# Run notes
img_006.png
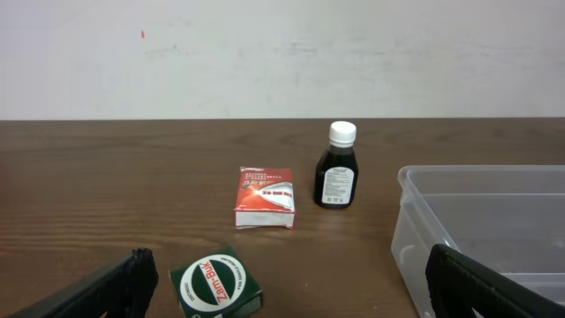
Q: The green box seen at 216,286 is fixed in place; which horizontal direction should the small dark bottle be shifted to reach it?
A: Left.
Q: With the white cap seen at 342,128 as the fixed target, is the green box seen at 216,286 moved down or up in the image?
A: Up.
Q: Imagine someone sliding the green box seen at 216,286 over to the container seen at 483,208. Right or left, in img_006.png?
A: Right.
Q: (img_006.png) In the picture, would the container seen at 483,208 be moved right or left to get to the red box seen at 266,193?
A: Left.
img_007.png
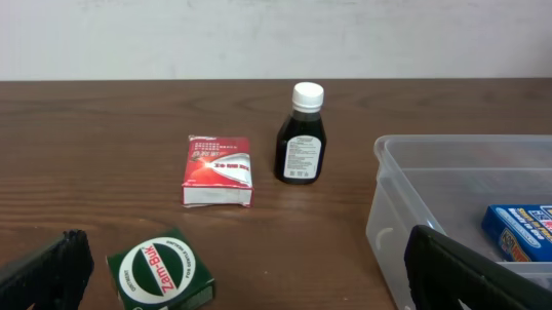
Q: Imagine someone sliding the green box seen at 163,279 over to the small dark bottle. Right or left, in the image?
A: Right.
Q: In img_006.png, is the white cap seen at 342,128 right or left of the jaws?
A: Right.
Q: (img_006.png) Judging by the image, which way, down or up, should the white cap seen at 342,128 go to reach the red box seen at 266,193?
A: Down.
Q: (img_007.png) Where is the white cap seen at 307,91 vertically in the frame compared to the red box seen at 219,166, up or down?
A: Up.
